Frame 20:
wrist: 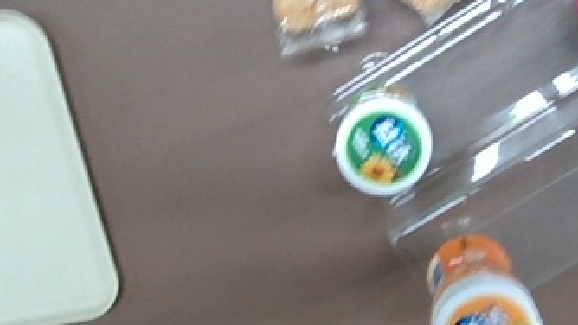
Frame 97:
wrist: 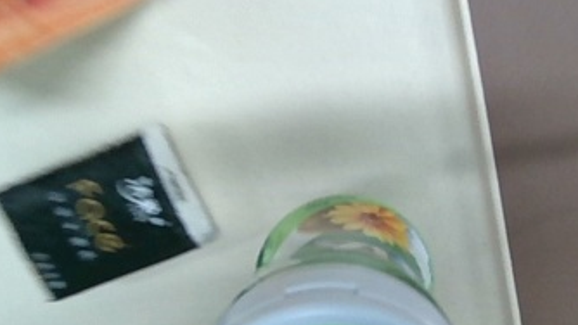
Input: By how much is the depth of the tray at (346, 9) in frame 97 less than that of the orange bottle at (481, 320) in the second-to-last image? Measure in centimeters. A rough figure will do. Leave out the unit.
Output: 6
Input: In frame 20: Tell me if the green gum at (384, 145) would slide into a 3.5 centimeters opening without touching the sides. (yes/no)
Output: no
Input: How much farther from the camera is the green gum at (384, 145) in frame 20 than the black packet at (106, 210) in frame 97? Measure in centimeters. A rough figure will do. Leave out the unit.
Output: 11
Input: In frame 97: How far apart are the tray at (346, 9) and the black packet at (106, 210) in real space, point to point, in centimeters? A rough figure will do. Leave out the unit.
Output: 13
